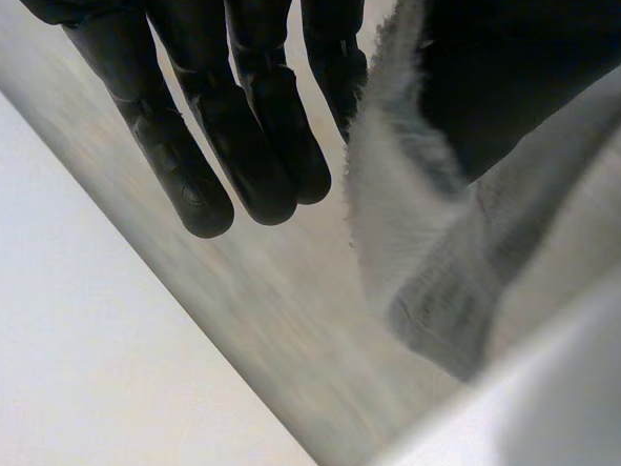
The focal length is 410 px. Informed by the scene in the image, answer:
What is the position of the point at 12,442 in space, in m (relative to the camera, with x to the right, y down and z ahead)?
(-0.338, 0.237, 0.472)

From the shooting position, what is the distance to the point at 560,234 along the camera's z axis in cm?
53.0

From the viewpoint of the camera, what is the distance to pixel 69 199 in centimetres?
61.4

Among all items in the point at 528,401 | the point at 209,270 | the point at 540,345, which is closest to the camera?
the point at 528,401

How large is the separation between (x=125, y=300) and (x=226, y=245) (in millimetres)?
153

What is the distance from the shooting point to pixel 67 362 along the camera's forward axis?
1.632 feet

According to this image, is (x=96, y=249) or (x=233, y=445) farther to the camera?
(x=96, y=249)

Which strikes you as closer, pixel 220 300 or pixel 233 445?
pixel 233 445

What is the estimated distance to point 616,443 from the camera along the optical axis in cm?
32.6

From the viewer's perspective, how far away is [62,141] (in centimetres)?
62.7

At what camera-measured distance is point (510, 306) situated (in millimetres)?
544

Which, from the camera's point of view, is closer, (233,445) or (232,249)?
(233,445)

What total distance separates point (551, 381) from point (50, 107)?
770 mm

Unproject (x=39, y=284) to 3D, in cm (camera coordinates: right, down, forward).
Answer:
(-35.2, 6.7, 53.7)

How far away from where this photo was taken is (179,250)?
0.610 m

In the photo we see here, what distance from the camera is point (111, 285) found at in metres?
0.565

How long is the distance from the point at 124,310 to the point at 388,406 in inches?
15.10

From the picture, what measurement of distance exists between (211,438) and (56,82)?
1.830 feet

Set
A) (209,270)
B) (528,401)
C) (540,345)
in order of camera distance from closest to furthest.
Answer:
1. (528,401)
2. (540,345)
3. (209,270)

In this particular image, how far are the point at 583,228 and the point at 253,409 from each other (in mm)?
497

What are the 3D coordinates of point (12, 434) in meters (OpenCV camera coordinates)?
(-0.339, 0.230, 0.473)

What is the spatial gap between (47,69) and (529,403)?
0.791 meters

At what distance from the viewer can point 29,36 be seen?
62.4cm
